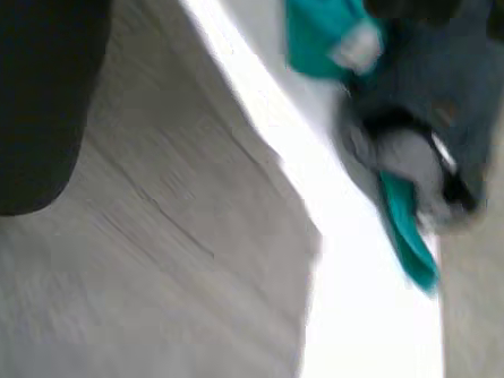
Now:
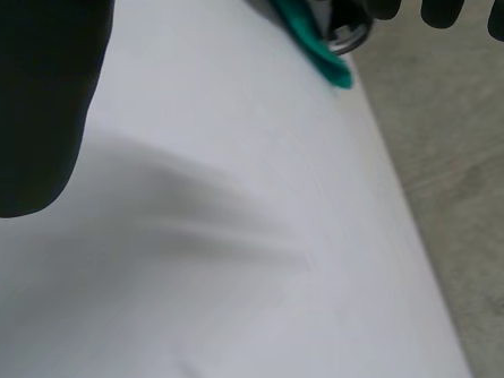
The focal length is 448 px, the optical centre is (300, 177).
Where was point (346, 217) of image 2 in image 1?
out of view
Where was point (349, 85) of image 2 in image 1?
[430, 286]
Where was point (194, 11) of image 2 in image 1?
[279, 194]
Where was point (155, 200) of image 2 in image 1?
out of view
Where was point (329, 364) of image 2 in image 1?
out of view
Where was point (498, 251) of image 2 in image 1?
out of view
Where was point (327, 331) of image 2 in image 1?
out of view
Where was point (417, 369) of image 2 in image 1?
out of view
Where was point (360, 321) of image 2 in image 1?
out of view
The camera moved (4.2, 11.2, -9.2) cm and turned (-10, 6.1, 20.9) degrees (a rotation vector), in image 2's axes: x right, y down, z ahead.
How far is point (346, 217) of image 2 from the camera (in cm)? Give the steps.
In image 1: out of view, so can't triangulate
Depth by eye ≈ 45.9 cm
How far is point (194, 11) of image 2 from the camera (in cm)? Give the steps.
In image 1: (279, 194)
Lens distortion: small
Corrected for the turn = (279, 194) rotated by (10, -6.1, -20.9) degrees = (225, 132)
Parallax in y = 132 - 11 = 121 px
Pixels from centre = 132 - 177 = -45 px
Depth = (focal length * move down - pixels from centre * move ahead) / parallax = (448 * 11.2 - (-45) * (-9.2)) / 121 = (5017.6 - 414) / 121 = 4603.6 / 121 = 38.0 cm
